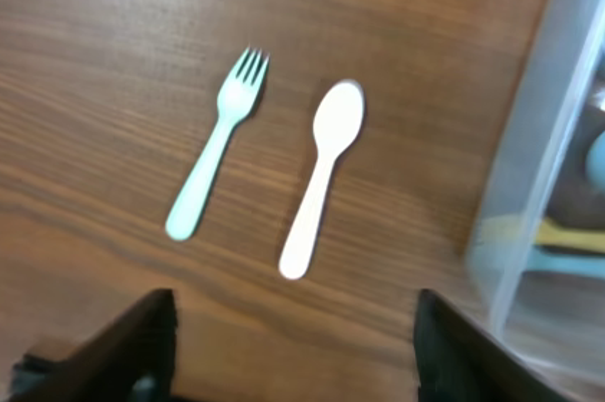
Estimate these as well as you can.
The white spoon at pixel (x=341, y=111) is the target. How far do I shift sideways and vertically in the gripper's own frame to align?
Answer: right 3.1 cm, down 5.4 cm
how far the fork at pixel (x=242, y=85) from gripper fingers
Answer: 25.7 cm
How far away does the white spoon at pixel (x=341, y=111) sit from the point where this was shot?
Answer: 33.9 cm
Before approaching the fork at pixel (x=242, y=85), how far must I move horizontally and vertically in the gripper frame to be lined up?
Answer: left 4.0 cm, down 3.7 cm
